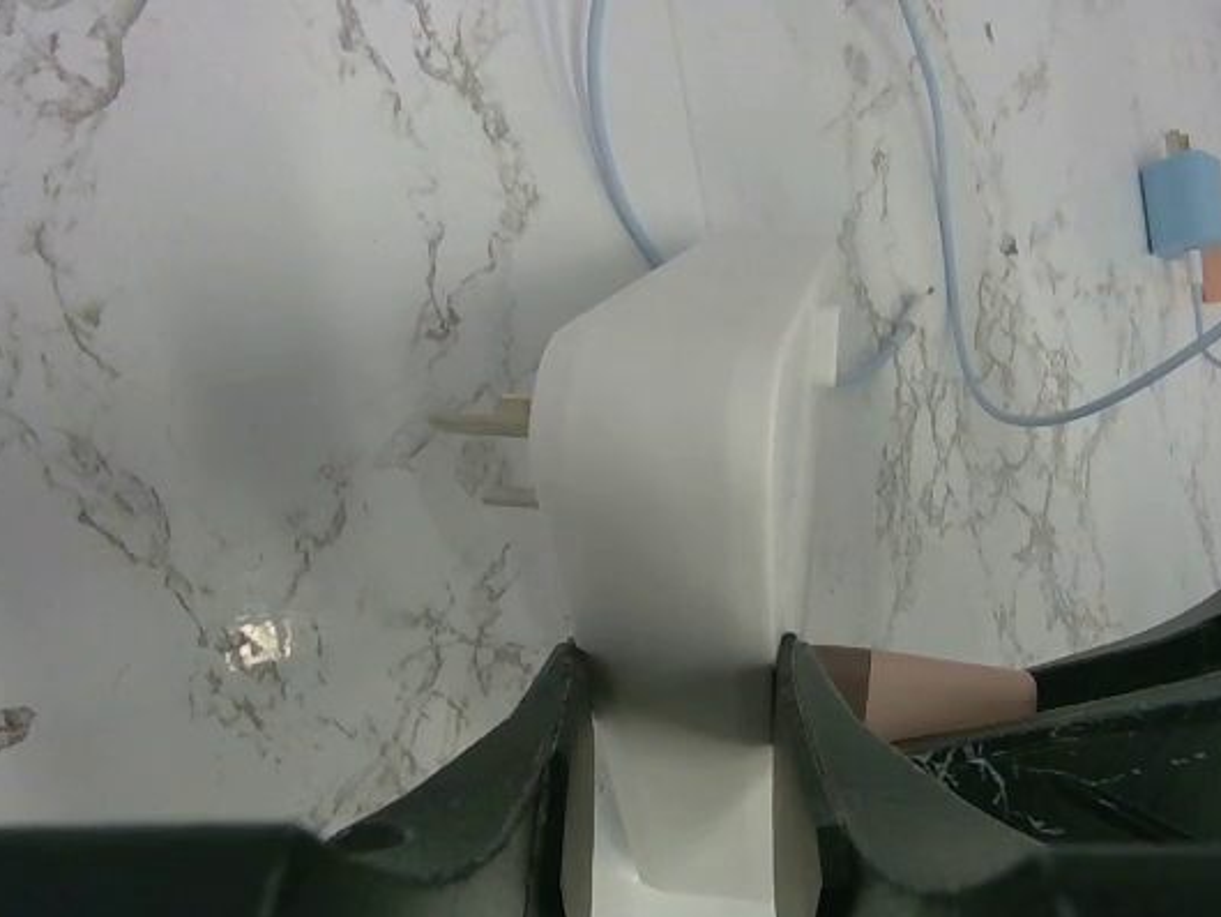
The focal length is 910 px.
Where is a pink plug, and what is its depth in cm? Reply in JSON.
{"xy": [941, 685], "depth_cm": 16.9}
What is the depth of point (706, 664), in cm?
13.1
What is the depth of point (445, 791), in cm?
8.9
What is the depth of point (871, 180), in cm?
28.7
